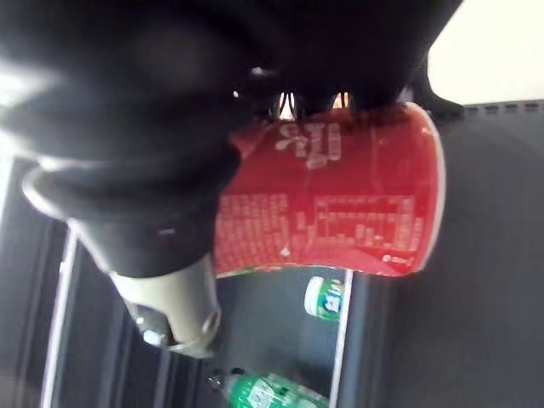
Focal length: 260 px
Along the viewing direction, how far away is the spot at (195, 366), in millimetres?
Maybe 579 mm.
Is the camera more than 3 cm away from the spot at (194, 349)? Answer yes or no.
Yes.
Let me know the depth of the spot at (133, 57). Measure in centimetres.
Estimated at 3.7 cm.
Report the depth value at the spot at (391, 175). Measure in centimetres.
I'd estimate 7.6 cm.
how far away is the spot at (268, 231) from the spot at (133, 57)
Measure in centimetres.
Estimated: 5.7 cm.
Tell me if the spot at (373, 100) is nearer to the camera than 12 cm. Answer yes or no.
Yes.
